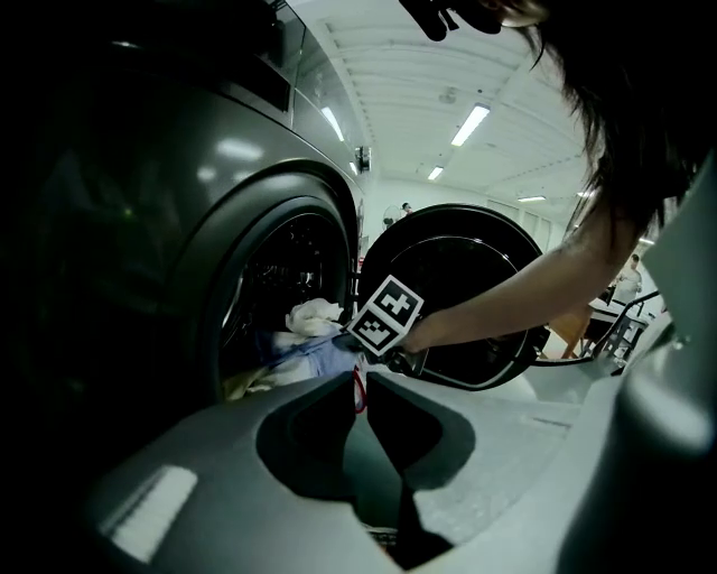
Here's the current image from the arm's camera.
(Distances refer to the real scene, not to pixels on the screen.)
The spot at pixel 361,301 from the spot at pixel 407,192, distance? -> About 227.2 inches.
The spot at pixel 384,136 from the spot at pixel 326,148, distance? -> About 162.3 inches.
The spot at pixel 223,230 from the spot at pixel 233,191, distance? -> About 0.9 inches.
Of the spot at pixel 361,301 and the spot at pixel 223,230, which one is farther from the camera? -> The spot at pixel 361,301.
